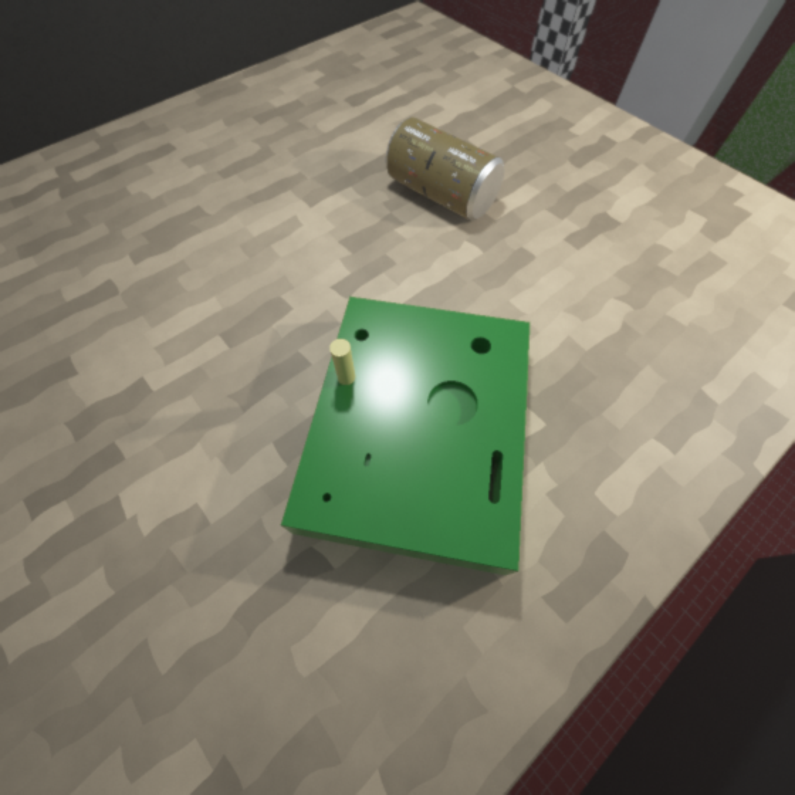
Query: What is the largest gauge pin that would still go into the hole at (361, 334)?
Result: 13 mm
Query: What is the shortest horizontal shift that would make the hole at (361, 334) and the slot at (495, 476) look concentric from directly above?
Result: 162 mm
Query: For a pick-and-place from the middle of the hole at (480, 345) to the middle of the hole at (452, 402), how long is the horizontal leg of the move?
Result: 61 mm
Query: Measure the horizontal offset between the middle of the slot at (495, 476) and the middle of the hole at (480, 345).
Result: 114 mm
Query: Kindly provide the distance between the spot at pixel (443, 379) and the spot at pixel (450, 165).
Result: 245 mm
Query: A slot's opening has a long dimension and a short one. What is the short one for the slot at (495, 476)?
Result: 8 mm
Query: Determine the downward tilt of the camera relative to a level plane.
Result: 63°
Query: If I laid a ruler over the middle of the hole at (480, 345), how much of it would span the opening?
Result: 18 mm
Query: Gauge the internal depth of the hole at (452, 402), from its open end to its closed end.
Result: 7 mm
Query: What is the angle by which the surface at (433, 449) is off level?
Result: 0°
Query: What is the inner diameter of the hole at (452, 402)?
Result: 40 mm
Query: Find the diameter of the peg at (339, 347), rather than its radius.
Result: 15 mm
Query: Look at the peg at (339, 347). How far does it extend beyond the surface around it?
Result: 43 mm
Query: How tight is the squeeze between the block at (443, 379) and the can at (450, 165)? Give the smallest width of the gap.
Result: 144 mm
